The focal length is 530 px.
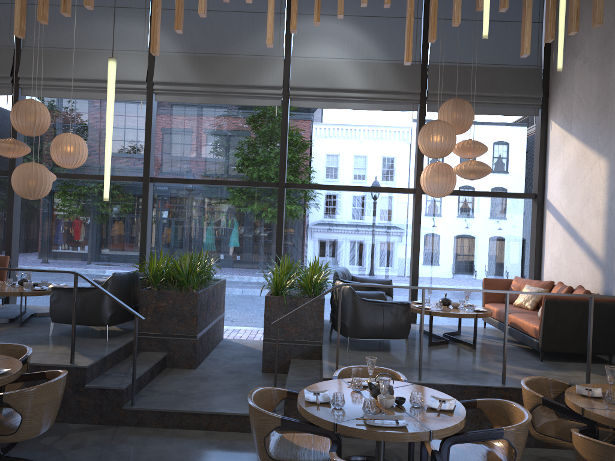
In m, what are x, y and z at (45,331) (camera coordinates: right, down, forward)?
(-3.09, 1.19, 6.29)

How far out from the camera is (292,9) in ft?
17.3

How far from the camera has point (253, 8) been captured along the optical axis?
8.09m

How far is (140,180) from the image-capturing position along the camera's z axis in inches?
320

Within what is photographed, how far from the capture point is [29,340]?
18.9 feet

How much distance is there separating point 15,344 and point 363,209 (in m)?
21.3

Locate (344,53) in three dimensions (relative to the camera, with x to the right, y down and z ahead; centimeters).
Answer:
(56, -268, 805)

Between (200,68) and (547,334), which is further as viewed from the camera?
(200,68)

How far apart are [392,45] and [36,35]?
214 inches

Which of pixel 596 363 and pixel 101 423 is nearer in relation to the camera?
pixel 101 423

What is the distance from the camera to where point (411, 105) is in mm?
8042

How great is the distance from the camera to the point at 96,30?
26.7ft

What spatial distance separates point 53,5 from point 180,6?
4.07 meters

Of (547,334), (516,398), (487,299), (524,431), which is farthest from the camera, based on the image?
(487,299)

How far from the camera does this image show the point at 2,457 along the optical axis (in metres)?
4.02

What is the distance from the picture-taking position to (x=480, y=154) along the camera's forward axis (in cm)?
702

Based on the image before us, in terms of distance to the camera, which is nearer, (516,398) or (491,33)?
(516,398)

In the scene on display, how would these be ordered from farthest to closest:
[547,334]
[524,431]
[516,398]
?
1. [547,334]
2. [516,398]
3. [524,431]

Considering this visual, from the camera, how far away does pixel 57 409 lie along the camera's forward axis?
3793 millimetres

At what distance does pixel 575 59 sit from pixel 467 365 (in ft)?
14.8

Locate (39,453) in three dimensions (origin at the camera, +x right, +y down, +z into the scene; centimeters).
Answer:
(-213, 177, 423)

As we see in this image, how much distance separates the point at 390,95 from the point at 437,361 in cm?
415

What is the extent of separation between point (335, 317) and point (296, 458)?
2.90 metres
